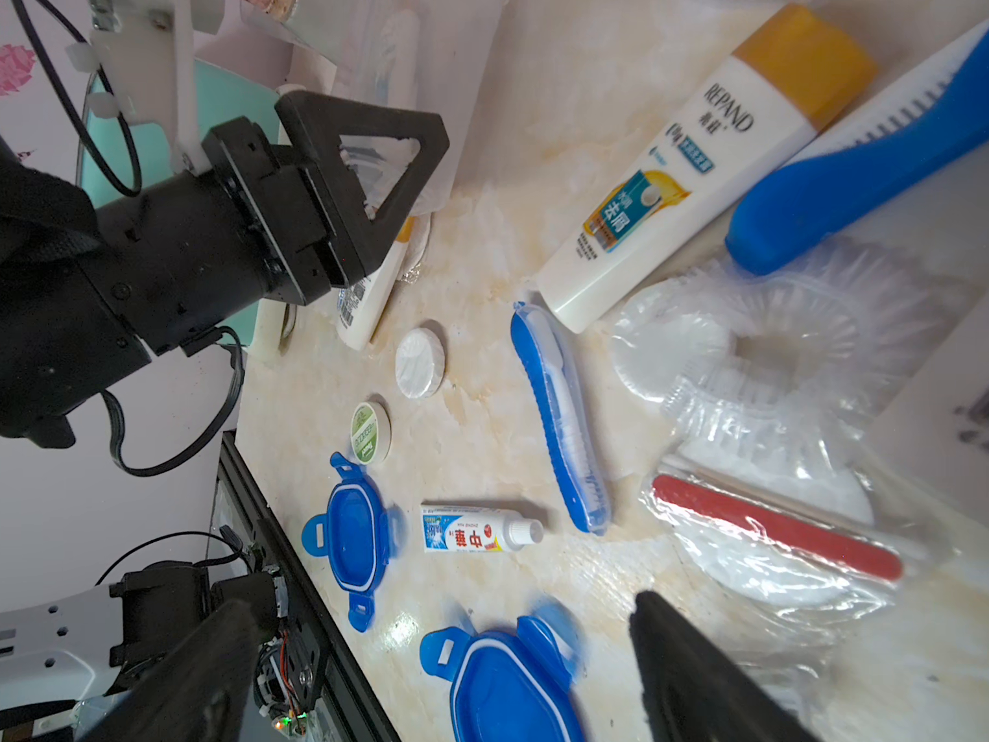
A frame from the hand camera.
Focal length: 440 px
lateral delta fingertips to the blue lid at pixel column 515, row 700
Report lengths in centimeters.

3.7 centimeters to the right

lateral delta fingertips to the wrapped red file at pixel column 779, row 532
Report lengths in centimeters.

10.8 centimeters to the right

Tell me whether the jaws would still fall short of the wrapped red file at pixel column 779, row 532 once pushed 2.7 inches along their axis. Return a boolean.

false

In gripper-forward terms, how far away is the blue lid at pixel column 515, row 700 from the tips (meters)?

around 0.070 meters

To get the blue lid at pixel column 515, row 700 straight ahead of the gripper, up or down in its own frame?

down

